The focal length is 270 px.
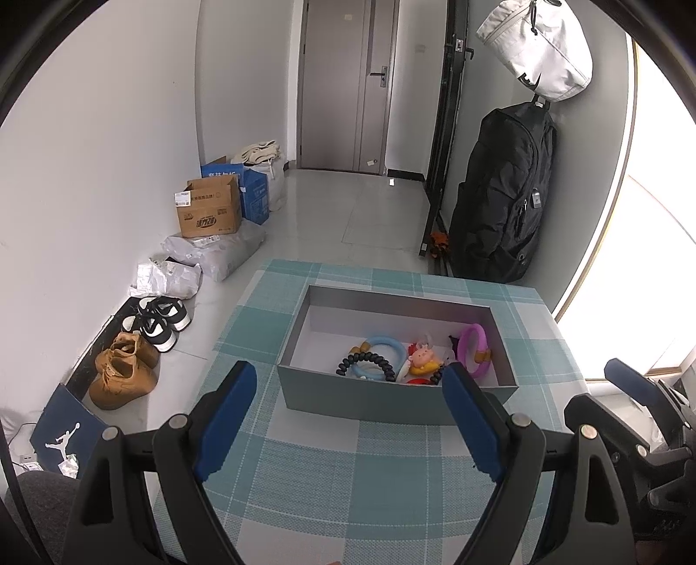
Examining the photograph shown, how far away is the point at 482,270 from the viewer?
1.836 ft

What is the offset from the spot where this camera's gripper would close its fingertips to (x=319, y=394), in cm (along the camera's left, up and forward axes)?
(2.0, -3.7, 5.8)

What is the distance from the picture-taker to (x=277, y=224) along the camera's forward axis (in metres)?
1.424

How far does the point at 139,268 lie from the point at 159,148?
19.41 inches

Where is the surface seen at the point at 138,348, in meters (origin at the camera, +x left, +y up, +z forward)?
(0.613, -0.150, 0.598)

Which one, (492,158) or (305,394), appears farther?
(492,158)

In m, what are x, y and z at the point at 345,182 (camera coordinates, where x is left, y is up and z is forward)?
(0.021, 0.944, 2.074)

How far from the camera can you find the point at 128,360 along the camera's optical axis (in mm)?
570

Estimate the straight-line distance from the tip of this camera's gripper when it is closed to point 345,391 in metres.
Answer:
0.060

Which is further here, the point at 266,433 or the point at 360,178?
the point at 360,178

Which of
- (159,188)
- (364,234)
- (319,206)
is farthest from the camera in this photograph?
(319,206)

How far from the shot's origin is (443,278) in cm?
38.0

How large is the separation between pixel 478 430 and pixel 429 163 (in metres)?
2.396

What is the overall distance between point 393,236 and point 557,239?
1013 mm

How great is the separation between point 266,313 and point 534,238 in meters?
0.547

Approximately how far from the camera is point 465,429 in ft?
0.270

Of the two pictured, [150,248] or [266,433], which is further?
[150,248]

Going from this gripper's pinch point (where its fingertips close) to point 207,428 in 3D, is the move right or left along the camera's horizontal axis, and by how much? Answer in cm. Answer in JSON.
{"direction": "left", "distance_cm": 4.1}

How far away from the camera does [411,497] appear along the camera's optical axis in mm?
156

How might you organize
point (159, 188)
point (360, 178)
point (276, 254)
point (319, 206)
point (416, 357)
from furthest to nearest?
point (360, 178)
point (319, 206)
point (276, 254)
point (159, 188)
point (416, 357)

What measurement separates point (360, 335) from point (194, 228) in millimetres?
1027

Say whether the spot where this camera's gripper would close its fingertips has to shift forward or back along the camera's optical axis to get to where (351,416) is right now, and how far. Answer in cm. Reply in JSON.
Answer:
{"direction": "forward", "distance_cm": 7.4}

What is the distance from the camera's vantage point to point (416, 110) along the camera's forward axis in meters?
1.876

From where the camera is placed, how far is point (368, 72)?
1.700 metres

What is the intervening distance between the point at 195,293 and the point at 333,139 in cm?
195.1

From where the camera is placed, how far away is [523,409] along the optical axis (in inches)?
8.35

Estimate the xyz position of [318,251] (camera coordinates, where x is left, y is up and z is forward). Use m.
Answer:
(0.134, 0.210, 1.226)
